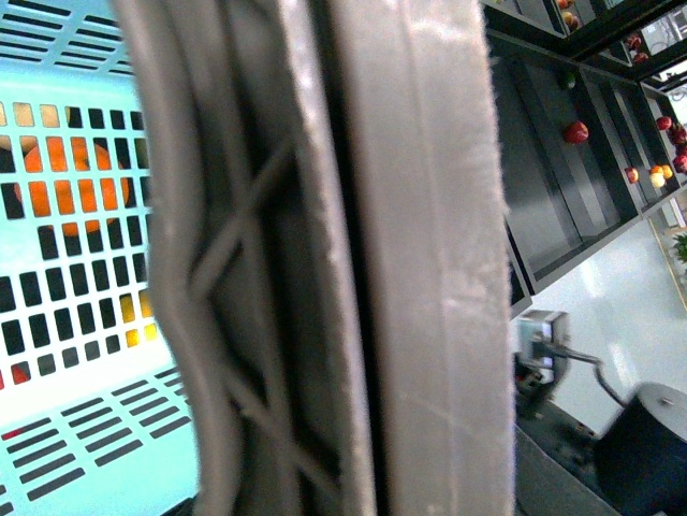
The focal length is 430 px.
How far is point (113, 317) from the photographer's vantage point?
11.45 inches

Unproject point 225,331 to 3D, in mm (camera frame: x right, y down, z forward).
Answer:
(-23, 13, 83)

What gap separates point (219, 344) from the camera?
0.082 meters

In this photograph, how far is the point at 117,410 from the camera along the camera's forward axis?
0.912 ft

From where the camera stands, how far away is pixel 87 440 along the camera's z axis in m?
0.257

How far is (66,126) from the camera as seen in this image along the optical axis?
26.1cm

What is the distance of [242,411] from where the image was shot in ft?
0.270

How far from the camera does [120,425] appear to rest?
10.55 inches

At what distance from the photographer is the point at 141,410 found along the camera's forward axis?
279 millimetres

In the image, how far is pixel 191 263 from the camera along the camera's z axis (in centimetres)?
7.9
